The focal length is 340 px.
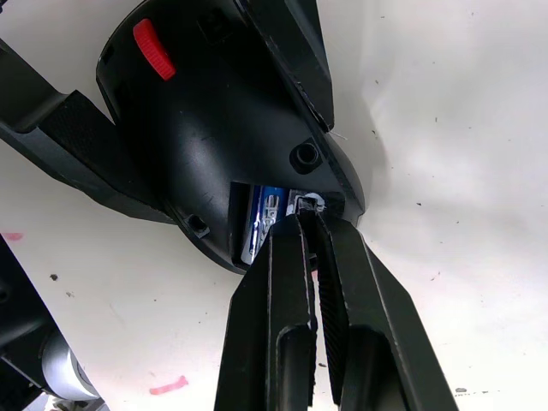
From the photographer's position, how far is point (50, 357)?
29.4 cm

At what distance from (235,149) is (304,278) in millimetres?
50

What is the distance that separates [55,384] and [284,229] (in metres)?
0.332

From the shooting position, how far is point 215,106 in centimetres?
9.9

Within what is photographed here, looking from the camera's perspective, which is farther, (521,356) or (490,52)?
(521,356)

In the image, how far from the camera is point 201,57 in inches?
3.87

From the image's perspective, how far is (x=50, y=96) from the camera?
0.288 ft

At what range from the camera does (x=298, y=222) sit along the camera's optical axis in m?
0.096

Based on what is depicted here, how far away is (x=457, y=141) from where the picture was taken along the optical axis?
114 millimetres

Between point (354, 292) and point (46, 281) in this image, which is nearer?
point (354, 292)

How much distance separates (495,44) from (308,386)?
11.4 centimetres

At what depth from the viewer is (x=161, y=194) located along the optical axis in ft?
0.369

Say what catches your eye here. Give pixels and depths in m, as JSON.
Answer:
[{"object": "red scroll wheel", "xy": [155, 49], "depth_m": 0.099}, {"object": "battery", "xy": [261, 217], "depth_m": 0.112}]

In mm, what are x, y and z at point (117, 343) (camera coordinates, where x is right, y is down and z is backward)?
(-75, 70, -160)

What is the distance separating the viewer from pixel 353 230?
0.087 meters

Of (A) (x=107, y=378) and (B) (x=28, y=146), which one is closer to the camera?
(B) (x=28, y=146)

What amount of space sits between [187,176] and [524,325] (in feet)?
0.444

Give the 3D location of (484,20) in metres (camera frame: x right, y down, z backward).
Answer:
(0.066, -0.056, -0.104)
